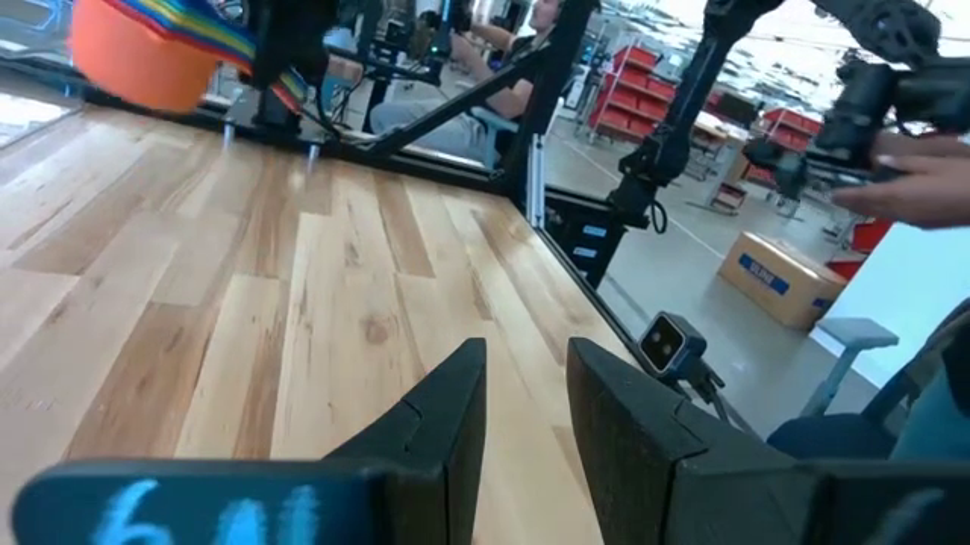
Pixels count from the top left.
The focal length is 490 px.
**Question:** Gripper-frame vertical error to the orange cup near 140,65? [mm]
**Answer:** You'd move 76 mm up.

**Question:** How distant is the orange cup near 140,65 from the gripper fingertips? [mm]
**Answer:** I estimate 337 mm.

